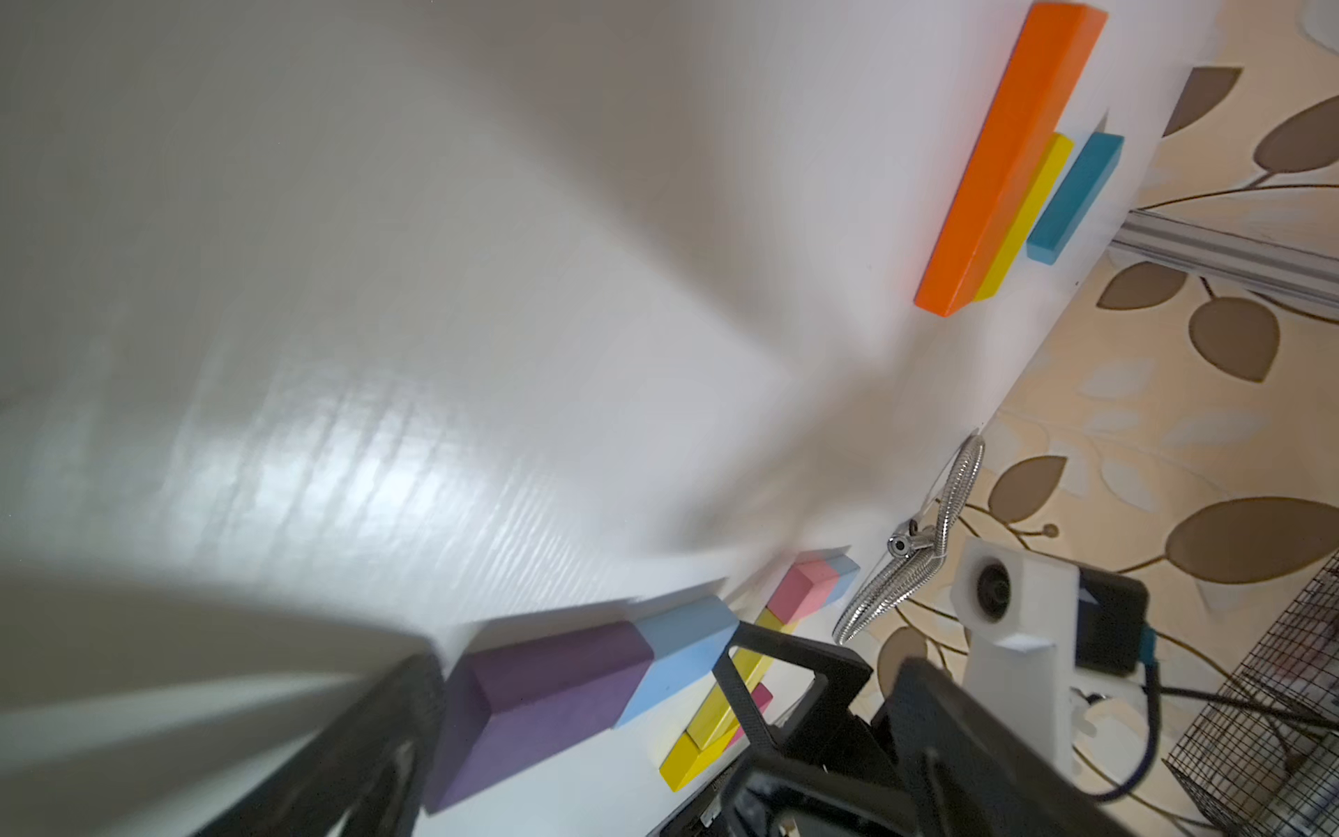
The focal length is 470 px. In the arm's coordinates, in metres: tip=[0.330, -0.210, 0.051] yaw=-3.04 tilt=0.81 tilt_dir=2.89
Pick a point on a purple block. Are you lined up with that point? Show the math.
Purple block: at (541, 692)
Spot straight below the gripper: (569, 567)
Offset right in the picture ≈ -0.018 m
Offset up in the picture ≈ -0.011 m
Picture right, in the arm's axes = (cos(yaw), sin(yaw)) = (cos(-3.04), sin(-3.04)) = (-0.995, -0.101)
Picture up, in the arm's axes = (-sin(yaw), cos(yaw)) = (0.101, -0.995)
Move = offset right * picture right + offset up * picture up = -0.018 * (-0.995, -0.101) + (-0.011) * (0.101, -0.995) = (0.017, 0.013) m
Target = tip + move = (0.330, -0.210) + (0.017, 0.013) = (0.347, -0.197) m
Distance to move = sqrt(0.017^2 + 0.013^2) = 0.021 m
Lined up (within 0.02 m)? 0.021 >= 0.02, so no
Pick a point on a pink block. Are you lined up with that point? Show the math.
Pink block: at (811, 579)
Spot straight below the gripper: (569, 567)
Offset right in the picture ≈ 0.128 m
Offset up in the picture ≈ -0.136 m
Picture right, in the arm's axes = (cos(yaw), sin(yaw)) = (cos(-3.04), sin(-3.04)) = (-0.995, -0.101)
Picture up, in the arm's axes = (-sin(yaw), cos(yaw)) = (0.101, -0.995)
Move = offset right * picture right + offset up * picture up = 0.128 * (-0.995, -0.101) + (-0.136) * (0.101, -0.995) = (-0.141, 0.122) m
Target = tip + move = (0.330, -0.210) + (-0.141, 0.122) = (0.189, -0.088) m
Distance to move = sqrt((-0.141)^2 + 0.122^2) = 0.186 m
Lined up (within 0.02 m)? 0.186 >= 0.02, so no
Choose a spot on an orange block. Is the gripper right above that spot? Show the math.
Orange block: at (1062, 27)
Spot straight below the gripper: (569, 567)
Offset right in the picture ≈ 0.173 m
Offset up in the picture ≈ 0.091 m
Picture right, in the arm's axes = (cos(yaw), sin(yaw)) = (cos(-3.04), sin(-3.04)) = (-0.995, -0.101)
Picture up, in the arm's axes = (-sin(yaw), cos(yaw)) = (0.101, -0.995)
Move = offset right * picture right + offset up * picture up = 0.173 * (-0.995, -0.101) + 0.091 * (0.101, -0.995) = (-0.163, -0.108) m
Target = tip + move = (0.330, -0.210) + (-0.163, -0.108) = (0.167, -0.318) m
Distance to move = sqrt((-0.163)^2 + (-0.108)^2) = 0.196 m
Lined up (within 0.02 m)? 0.196 >= 0.02, so no
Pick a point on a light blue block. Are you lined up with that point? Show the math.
Light blue block: at (1095, 164)
Spot straight below the gripper: (569, 567)
Offset right in the picture ≈ 0.332 m
Offset up in the picture ≈ 0.031 m
Picture right, in the arm's axes = (cos(yaw), sin(yaw)) = (cos(-3.04), sin(-3.04)) = (-0.995, -0.101)
Picture up, in the arm's axes = (-sin(yaw), cos(yaw)) = (0.101, -0.995)
Move = offset right * picture right + offset up * picture up = 0.332 * (-0.995, -0.101) + 0.031 * (0.101, -0.995) = (-0.327, -0.064) m
Target = tip + move = (0.330, -0.210) + (-0.327, -0.064) = (0.003, -0.274) m
Distance to move = sqrt((-0.327)^2 + (-0.064)^2) = 0.333 m
Lined up (within 0.02 m)? 0.333 >= 0.02, so no
